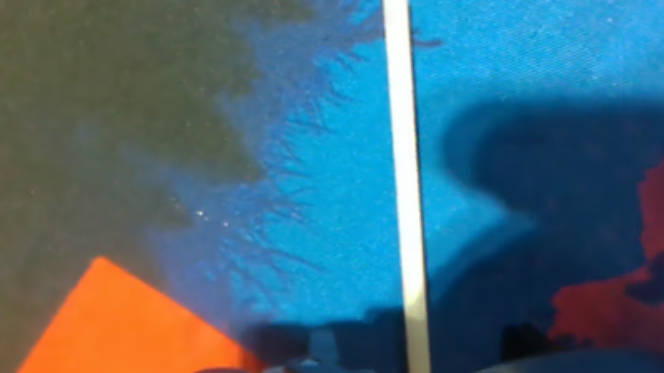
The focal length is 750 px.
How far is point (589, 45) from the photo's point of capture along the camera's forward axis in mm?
209

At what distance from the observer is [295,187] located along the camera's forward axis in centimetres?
20.9

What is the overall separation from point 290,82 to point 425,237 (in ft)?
0.187

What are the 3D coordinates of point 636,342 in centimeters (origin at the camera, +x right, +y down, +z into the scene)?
(8.3, 4.2, 21.2)

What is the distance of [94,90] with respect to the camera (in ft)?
0.679

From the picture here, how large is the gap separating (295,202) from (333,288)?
0.026 m

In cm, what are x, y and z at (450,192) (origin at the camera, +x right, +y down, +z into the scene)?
(3.3, 0.2, 21.0)

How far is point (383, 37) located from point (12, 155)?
10.9 cm

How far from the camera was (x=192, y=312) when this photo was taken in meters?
0.210

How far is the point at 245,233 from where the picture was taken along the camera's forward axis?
0.686 feet

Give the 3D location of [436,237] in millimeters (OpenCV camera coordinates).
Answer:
(29, 14, 210)

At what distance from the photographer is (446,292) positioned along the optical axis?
0.691 ft

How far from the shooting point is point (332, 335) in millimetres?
207

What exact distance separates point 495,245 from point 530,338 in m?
0.026

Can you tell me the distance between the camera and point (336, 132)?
20.9 cm

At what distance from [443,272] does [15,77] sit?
0.430 feet

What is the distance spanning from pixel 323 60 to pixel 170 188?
0.183ft

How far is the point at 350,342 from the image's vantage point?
211 millimetres
